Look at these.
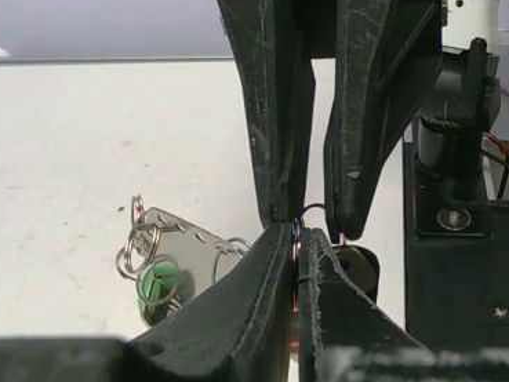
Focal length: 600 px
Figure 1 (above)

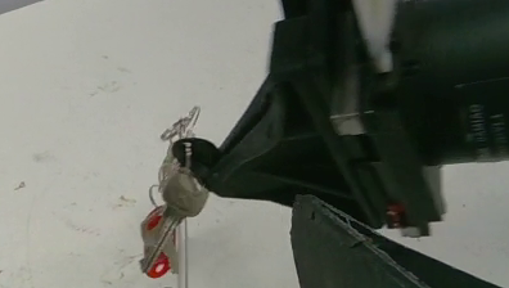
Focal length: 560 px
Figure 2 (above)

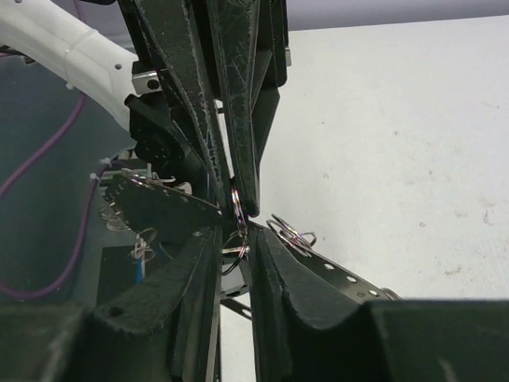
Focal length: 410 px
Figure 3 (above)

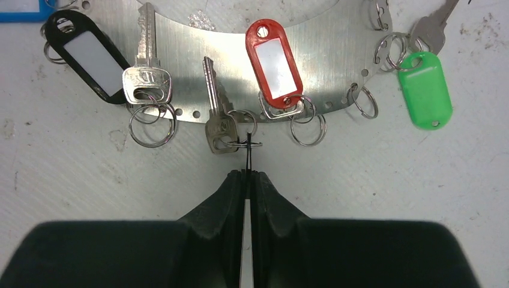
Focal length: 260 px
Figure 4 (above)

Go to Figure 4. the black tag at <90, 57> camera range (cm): 12.7
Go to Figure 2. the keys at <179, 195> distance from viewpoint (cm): 25.6
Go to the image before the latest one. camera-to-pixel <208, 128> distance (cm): 14.5
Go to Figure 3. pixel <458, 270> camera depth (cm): 45.1
